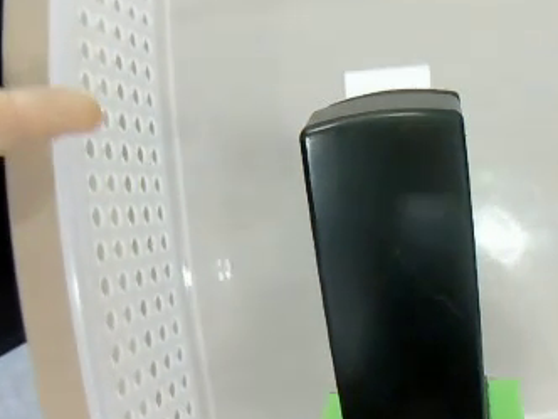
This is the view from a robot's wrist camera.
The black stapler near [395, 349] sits 10 centimeters from the camera.
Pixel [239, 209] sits 26 centimeters from the camera.
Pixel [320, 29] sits 25 centimeters from the camera.
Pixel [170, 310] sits 25 centimeters from the camera.
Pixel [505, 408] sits 12 centimeters from the camera.
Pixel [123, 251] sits 22 centimeters from the camera.
